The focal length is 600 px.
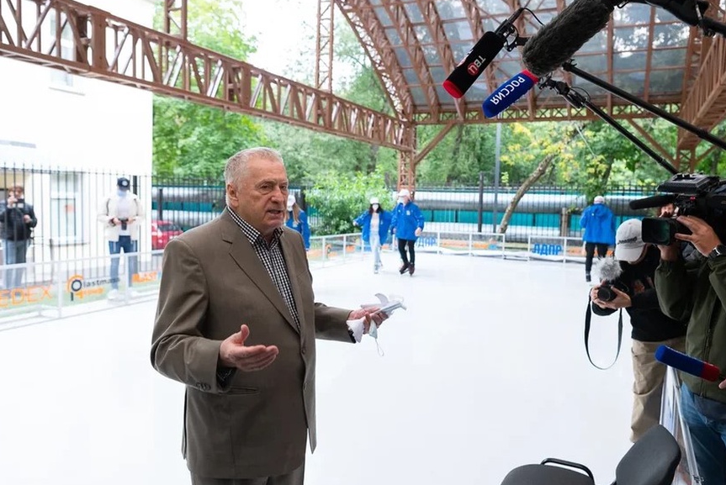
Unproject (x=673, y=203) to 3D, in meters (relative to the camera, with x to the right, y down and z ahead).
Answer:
(1.12, -0.14, 2.18)

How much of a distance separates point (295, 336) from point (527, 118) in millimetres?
16187

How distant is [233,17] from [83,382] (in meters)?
27.2

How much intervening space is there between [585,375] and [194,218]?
501 inches

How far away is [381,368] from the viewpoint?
19.1 ft

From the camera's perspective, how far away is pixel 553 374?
227 inches

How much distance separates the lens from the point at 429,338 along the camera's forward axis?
7120 millimetres

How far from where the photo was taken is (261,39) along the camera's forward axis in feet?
115

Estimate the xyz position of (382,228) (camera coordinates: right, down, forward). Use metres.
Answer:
(0.41, -0.30, 12.64)

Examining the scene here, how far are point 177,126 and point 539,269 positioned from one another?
19.1m

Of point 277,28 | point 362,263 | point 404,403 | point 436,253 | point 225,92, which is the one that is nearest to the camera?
point 404,403

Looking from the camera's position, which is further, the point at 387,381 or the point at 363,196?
the point at 363,196

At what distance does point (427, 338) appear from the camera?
712 centimetres

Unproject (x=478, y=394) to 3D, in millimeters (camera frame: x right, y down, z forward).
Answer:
(976, 1289, 5113)

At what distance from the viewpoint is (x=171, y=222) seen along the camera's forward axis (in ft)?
53.9

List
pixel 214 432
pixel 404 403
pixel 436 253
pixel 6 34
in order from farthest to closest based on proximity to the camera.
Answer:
pixel 436 253 → pixel 6 34 → pixel 404 403 → pixel 214 432

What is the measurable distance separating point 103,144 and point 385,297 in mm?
13902

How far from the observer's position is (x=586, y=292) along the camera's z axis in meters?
10.9

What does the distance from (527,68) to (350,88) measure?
33.2 metres

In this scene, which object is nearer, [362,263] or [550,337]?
[550,337]

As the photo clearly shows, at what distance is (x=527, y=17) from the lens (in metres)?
12.7

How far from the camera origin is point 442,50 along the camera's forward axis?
16134mm

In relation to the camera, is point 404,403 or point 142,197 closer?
point 404,403
